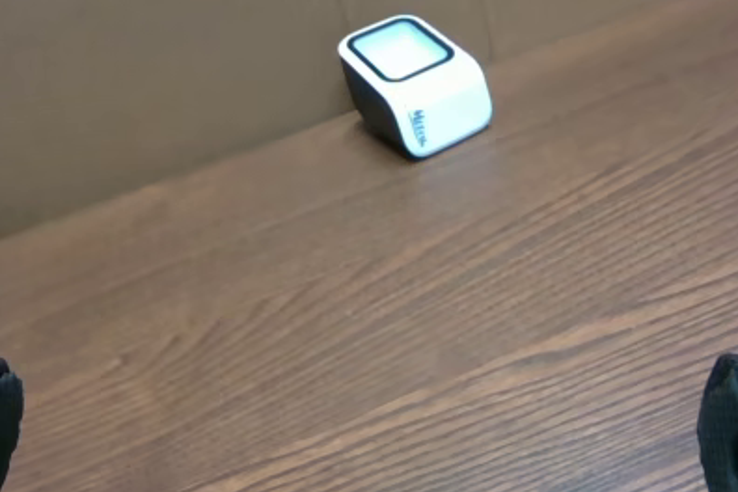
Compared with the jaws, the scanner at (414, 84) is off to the right.
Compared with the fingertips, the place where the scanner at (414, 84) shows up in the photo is higher.
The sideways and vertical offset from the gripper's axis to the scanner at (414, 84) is 5.9 cm to the right and 7.7 cm down.
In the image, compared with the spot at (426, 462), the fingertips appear higher.
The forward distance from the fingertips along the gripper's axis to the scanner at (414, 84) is 40.9 cm.
